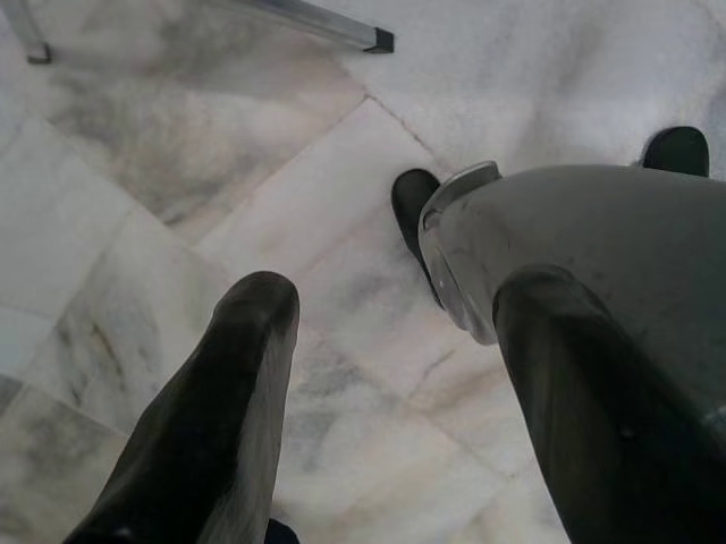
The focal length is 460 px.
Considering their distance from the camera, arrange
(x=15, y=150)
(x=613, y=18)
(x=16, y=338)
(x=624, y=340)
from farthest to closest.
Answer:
(x=16, y=338), (x=15, y=150), (x=613, y=18), (x=624, y=340)

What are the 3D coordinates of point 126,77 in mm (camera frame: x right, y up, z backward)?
(-303, 251, -565)

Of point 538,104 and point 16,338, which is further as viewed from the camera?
point 16,338

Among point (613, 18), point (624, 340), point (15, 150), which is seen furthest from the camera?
point (15, 150)

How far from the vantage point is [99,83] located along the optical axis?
1.865 ft

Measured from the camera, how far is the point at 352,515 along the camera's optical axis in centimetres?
70.8

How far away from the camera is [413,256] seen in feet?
1.980

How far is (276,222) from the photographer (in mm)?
602

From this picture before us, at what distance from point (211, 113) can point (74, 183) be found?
213mm

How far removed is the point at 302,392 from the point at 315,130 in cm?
36.1

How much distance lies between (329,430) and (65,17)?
0.635 m

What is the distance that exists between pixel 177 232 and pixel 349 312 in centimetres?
25.5

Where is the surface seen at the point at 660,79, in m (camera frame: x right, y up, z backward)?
(0.342, 0.234, -0.538)

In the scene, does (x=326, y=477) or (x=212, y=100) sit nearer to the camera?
(x=212, y=100)

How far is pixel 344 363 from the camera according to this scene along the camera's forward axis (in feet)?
2.118

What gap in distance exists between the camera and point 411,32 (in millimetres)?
537

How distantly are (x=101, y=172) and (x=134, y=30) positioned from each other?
183mm

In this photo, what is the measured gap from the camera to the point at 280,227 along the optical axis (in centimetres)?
60.3

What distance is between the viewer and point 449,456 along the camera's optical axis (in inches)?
26.45

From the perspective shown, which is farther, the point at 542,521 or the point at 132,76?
the point at 542,521

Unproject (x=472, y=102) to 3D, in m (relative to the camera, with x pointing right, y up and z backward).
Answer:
(0.125, 0.212, -0.553)

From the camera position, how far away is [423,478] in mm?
684

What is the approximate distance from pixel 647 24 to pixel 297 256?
1.633 feet
